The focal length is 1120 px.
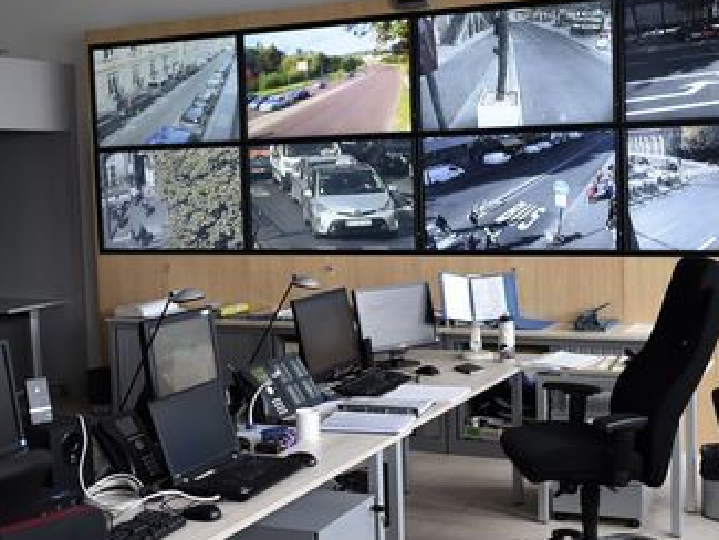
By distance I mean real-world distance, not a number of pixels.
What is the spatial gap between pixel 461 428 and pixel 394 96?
2.00 m

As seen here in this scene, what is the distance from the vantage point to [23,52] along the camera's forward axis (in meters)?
8.27

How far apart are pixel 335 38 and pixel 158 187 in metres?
1.60

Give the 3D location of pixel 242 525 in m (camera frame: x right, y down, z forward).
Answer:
(-0.30, 0.65, 2.85)

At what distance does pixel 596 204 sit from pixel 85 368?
155 inches

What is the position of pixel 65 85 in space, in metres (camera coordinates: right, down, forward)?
(-2.05, -1.29, 8.00)

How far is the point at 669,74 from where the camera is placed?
5.92m

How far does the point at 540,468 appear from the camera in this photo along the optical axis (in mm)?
4068

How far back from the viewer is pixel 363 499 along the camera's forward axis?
11.9ft

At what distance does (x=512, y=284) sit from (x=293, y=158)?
1853 millimetres

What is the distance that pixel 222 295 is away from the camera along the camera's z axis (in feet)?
24.0

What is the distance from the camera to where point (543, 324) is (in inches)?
244

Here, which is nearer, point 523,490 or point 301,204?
point 523,490

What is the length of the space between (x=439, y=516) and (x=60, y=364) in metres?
4.05

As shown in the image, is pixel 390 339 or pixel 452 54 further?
pixel 452 54

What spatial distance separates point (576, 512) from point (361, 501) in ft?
5.44

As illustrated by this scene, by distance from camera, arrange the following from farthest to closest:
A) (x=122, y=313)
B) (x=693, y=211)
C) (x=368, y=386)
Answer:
(x=122, y=313) → (x=693, y=211) → (x=368, y=386)

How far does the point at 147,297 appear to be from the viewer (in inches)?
298

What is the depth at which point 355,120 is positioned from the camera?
269 inches

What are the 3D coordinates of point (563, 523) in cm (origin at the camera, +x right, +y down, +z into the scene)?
(90, 112, 490)

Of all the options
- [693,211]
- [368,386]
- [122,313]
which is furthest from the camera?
[122,313]

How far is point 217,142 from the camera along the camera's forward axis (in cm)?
726

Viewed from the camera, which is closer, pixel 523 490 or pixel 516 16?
pixel 523 490
